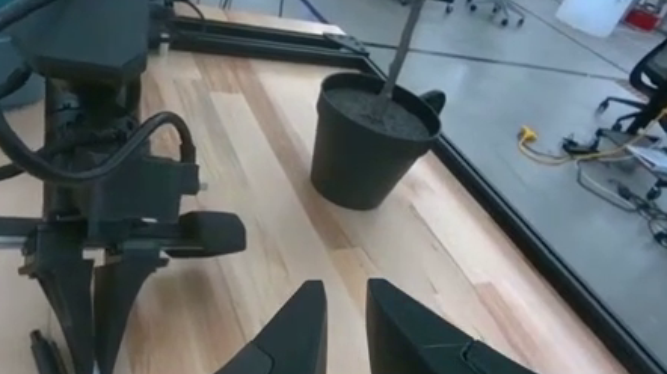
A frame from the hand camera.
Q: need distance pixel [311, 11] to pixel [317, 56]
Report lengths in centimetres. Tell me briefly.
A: The segment joining pixel [311, 11] and pixel [317, 56] has a length of 311.2 cm.
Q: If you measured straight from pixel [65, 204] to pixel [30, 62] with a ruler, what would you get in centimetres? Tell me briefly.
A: The direct distance between pixel [65, 204] and pixel [30, 62] works out to 9.1 cm.
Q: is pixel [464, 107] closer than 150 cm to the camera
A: Nope
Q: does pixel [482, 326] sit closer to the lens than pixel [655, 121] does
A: Yep
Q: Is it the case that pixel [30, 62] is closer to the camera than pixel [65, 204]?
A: Yep
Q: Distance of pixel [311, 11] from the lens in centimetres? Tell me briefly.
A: Looking through the camera, pixel [311, 11] is about 366.1 cm away.
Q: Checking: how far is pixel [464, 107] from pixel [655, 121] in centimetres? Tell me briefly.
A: As the crow flies, pixel [464, 107] to pixel [655, 121] is 126.1 cm.
